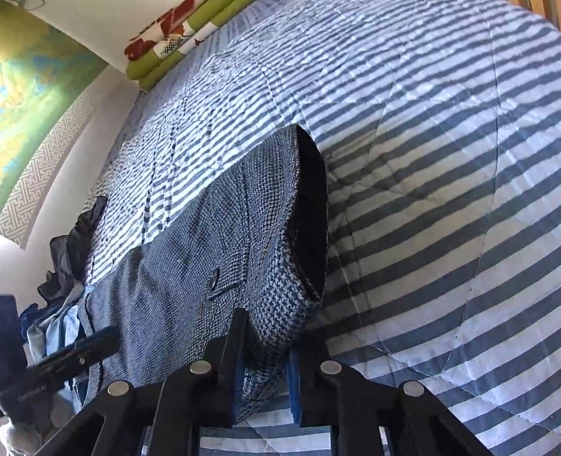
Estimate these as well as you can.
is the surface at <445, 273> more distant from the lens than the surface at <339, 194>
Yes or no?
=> no
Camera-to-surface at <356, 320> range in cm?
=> 15.4
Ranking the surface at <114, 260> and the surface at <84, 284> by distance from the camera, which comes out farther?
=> surface at <84, 284>
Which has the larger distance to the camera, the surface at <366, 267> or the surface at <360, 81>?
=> surface at <360, 81>
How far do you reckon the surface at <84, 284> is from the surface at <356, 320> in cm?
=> 65.3
